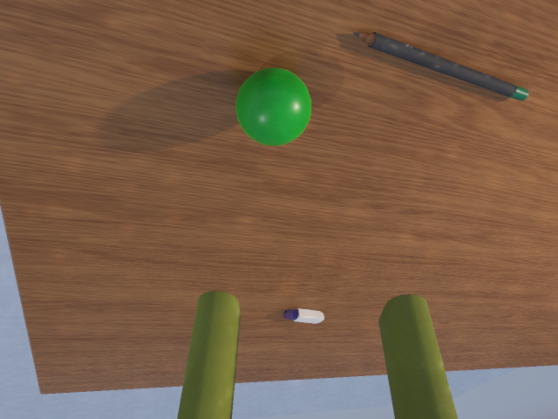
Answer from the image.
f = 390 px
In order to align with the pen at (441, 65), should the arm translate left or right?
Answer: Right.
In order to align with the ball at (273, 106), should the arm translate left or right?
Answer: Left.
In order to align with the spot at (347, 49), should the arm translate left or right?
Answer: Right.
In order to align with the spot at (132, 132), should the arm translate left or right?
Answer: Left.
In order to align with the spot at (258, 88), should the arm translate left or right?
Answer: Left.
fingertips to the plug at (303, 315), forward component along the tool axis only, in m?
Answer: 0.161 m.
